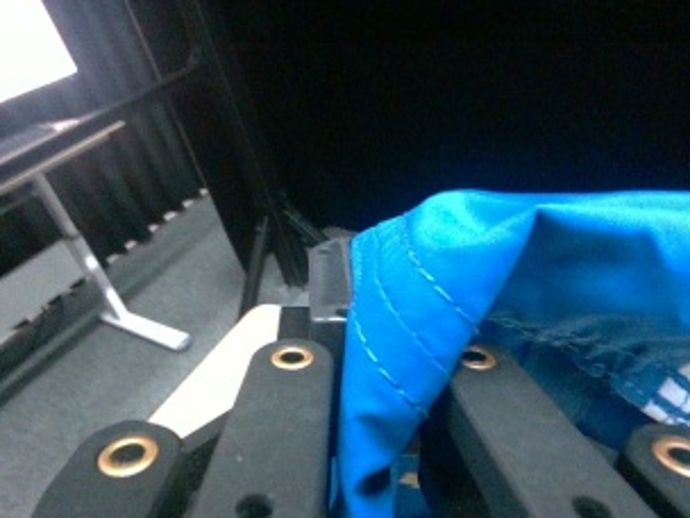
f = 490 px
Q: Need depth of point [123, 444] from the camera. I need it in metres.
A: about 0.058 metres
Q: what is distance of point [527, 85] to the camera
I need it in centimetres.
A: about 93.9 centimetres
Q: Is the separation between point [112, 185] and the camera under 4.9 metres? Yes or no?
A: yes
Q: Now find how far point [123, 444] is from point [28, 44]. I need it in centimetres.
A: about 163.5 centimetres
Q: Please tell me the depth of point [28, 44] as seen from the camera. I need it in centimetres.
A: about 130.6 centimetres
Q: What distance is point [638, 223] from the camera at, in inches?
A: about 2.7 inches
